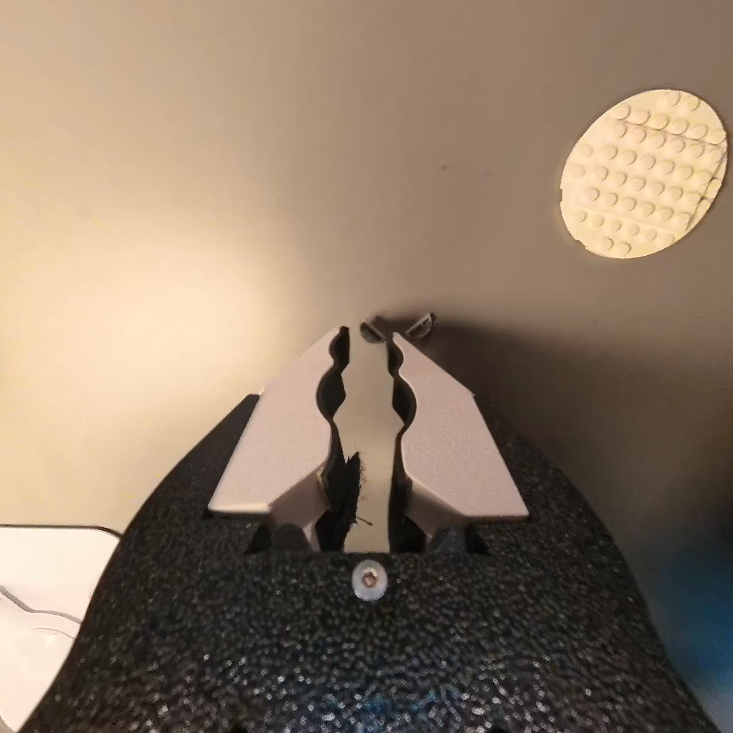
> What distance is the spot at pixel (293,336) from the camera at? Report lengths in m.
Its depth is about 0.166 m.
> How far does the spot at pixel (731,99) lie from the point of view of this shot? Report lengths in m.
0.126 m.
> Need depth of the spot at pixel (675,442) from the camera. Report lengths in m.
Maybe 0.165 m.
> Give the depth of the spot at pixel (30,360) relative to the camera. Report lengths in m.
Estimated at 0.181 m.
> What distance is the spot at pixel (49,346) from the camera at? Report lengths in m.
Depth: 0.177 m.
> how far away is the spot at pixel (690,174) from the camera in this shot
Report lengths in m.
0.129 m, roughly.
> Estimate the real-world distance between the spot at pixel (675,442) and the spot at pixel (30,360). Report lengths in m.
I'd say 0.366 m.
